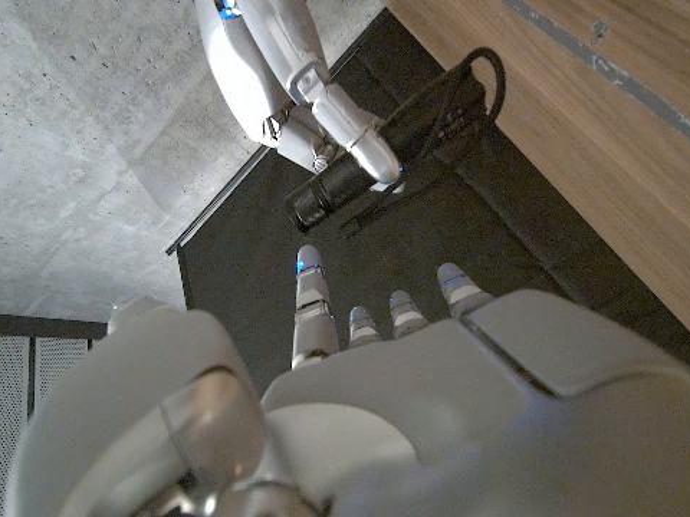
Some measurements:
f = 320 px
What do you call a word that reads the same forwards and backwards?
A palindrome
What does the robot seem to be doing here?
It seems to be handling a black cylindrical object with one hand while the other hand is held nearby.
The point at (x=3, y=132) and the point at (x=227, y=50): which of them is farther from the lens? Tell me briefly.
I'd go with the point at (x=3, y=132).
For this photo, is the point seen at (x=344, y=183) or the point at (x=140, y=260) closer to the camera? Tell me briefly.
That's the point seen at (x=344, y=183).
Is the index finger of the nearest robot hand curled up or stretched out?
It is stretched out.
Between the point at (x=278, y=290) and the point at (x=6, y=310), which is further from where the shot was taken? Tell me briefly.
The point at (x=6, y=310) sits farther back.
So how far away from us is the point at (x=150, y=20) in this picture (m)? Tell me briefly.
Roughly 0.637 meters.
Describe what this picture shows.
Two pale robot hands with small blue lights are seen from a wrist camera, one close up and one further away. The further hand is holding a black cylindrical object with a looped cord or strap. Around them are a dark fabric-like surface, a grey concrete-looking surface and some wood.
